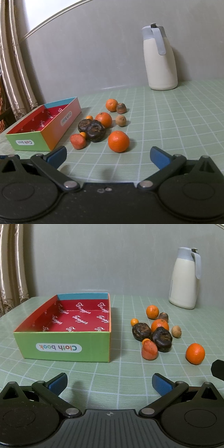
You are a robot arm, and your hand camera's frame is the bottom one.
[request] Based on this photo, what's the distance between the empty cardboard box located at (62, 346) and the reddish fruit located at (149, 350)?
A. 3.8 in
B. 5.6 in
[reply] B
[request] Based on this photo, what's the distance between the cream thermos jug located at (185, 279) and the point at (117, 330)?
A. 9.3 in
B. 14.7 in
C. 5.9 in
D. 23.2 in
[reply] B
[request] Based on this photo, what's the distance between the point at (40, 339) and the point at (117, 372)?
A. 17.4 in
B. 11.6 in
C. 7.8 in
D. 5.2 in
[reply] D
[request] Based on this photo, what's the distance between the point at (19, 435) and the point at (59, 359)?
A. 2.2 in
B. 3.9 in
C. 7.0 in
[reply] C
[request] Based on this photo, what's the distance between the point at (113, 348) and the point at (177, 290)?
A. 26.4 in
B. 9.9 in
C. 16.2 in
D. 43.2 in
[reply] C
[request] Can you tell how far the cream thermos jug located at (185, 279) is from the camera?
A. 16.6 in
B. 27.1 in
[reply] A
